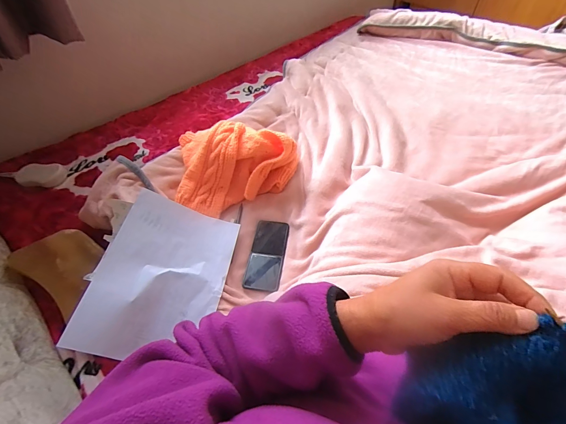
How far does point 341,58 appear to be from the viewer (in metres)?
1.122

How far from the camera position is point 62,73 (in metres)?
0.926

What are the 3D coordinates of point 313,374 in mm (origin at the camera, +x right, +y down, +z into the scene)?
(26, 141, 262)

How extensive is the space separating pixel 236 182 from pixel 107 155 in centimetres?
42.1

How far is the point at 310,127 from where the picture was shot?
873 mm

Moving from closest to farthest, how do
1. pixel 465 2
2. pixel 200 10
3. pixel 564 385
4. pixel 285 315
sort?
pixel 564 385 < pixel 285 315 < pixel 200 10 < pixel 465 2

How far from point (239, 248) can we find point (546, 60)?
1.275 metres

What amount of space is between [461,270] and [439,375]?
76 mm

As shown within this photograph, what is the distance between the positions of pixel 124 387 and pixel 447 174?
0.773 metres

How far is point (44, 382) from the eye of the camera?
43.0cm

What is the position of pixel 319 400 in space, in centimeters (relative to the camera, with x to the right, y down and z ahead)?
(3.4, 17.5, 28.0)

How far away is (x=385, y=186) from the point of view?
0.617 meters

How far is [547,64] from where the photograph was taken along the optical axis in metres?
1.071

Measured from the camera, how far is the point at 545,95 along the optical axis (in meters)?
0.962

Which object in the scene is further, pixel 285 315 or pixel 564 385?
pixel 285 315

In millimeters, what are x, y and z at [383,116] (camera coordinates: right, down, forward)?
(295, -279, 881)

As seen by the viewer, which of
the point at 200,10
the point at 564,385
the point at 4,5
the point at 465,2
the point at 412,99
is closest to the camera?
the point at 564,385

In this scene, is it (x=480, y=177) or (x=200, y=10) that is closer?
(x=480, y=177)

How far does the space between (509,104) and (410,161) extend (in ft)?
1.410

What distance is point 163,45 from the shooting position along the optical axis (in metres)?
1.255

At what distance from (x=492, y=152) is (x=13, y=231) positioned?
3.848ft

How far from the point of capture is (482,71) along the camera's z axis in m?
1.059

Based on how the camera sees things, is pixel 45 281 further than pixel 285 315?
Yes
